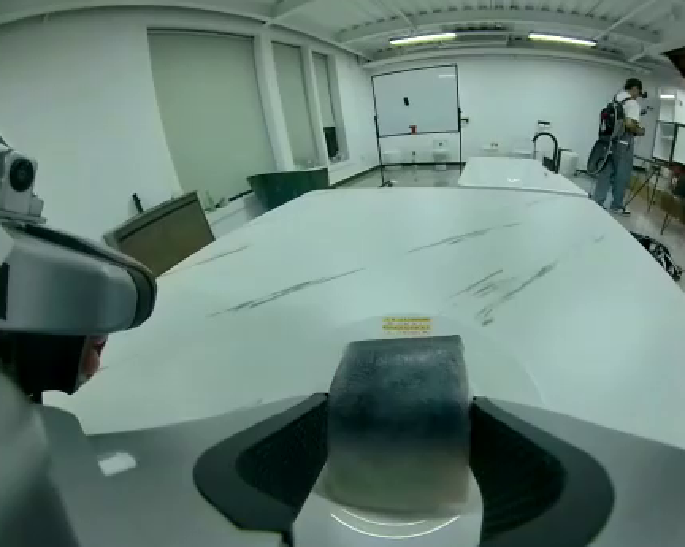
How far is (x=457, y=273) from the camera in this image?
0.728 ft

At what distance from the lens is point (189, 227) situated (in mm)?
2070

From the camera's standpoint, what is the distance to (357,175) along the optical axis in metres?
5.051

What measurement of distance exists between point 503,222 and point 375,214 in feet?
0.705

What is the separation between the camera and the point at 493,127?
382.3 cm

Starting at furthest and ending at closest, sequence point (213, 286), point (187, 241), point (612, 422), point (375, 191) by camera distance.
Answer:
point (187, 241) → point (375, 191) → point (213, 286) → point (612, 422)

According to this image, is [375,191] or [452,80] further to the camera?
[452,80]

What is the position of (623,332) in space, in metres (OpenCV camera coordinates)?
(0.213, 0.046, 0.101)

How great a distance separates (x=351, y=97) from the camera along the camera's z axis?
443.5 centimetres

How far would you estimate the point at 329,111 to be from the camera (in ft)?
14.313

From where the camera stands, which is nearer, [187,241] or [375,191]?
[375,191]

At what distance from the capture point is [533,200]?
35.1cm

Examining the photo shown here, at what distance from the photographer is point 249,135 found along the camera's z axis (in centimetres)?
315.3

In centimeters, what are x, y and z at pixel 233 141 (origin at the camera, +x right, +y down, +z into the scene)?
(-149.0, -170.3, 297.0)

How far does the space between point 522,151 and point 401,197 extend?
5308 millimetres

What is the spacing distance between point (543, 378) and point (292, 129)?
4503 millimetres

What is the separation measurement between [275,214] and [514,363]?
538 mm

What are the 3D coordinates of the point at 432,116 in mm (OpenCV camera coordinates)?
(1118, -2187, 2803)

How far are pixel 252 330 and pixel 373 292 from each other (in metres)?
0.118

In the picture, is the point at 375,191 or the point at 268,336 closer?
the point at 268,336

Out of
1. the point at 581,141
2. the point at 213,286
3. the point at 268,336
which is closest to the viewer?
the point at 268,336

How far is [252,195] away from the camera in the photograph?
327.1 centimetres

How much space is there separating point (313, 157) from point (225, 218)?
2.122 metres
